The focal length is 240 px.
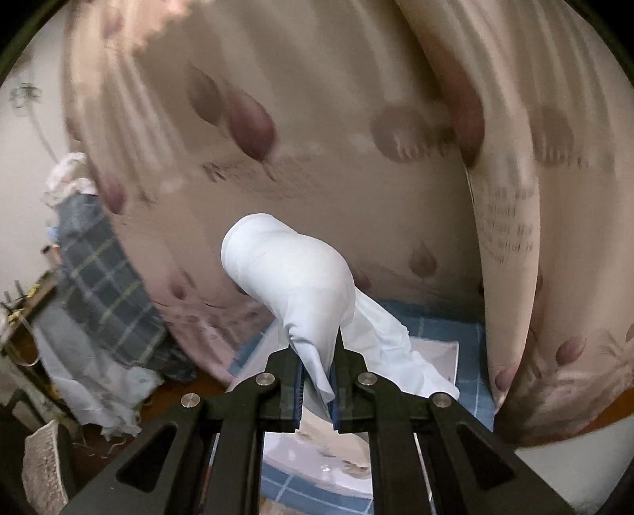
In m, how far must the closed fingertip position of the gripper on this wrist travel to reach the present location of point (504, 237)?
0.185

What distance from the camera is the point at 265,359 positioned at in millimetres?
352

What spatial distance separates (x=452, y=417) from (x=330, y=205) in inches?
14.71

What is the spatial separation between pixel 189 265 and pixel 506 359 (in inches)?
26.14

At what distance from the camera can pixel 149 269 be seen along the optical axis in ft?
2.040

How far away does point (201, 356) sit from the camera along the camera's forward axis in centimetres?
74.3

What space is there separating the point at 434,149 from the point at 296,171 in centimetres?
21.2

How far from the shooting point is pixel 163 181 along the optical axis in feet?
1.422

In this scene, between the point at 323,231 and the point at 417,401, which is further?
the point at 323,231

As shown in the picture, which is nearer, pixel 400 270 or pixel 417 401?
pixel 417 401

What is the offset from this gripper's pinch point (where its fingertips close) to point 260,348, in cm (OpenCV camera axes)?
(-8.6, 8.6, 22.7)

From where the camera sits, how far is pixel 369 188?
1.128 feet

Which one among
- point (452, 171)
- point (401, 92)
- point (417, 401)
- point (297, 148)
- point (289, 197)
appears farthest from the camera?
point (289, 197)

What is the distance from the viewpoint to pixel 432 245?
0.368 metres

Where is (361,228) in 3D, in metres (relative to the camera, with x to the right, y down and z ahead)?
(0.077, -0.068, 0.407)

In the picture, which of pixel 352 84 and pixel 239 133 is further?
pixel 239 133

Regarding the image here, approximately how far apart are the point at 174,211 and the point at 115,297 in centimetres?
57.6

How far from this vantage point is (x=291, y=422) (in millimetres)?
66

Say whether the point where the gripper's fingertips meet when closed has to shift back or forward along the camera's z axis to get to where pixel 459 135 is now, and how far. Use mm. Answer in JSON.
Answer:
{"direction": "forward", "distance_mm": 35}

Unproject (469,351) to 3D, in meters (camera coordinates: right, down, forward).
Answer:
(0.282, 0.152, 0.367)

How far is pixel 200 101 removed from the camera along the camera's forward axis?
1.022 ft

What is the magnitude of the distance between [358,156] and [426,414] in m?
0.321

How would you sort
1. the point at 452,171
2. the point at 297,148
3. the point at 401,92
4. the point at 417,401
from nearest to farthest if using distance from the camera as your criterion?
the point at 417,401
the point at 401,92
the point at 452,171
the point at 297,148

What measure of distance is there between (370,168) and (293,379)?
31.0cm

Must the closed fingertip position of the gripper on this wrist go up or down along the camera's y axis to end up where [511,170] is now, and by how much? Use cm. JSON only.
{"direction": "up", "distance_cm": 11.3}

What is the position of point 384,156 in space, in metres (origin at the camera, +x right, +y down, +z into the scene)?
(0.092, -0.152, 0.295)

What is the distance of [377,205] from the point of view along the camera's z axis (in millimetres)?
360
